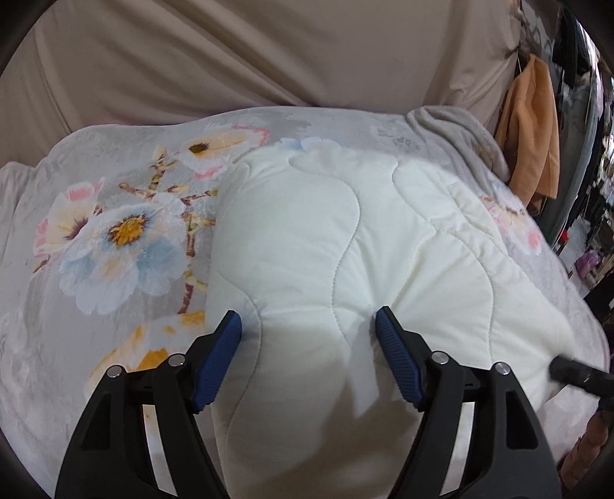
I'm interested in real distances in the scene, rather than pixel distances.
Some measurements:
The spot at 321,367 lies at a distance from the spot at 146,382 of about 8.0 cm.
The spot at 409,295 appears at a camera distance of 13.0 cm.
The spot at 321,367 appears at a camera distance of 10.6 cm.
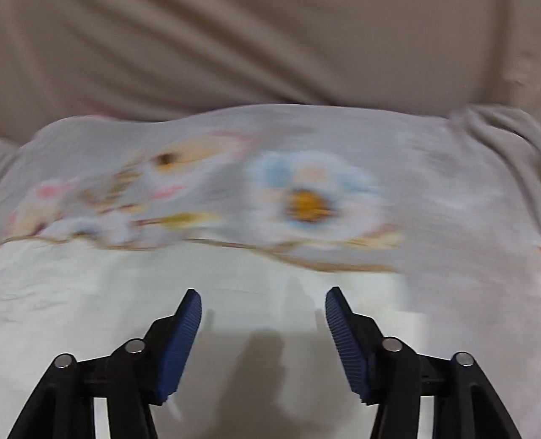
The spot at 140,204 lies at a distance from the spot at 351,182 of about 28.0 cm.
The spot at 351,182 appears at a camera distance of 32.3 cm.
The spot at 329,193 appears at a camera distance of 31.2 cm.
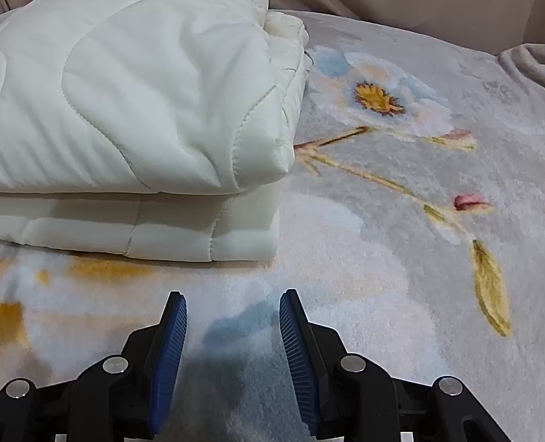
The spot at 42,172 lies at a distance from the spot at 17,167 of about 1.5 cm.
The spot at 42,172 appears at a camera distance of 11.3 cm.
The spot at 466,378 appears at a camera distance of 12.4 cm.
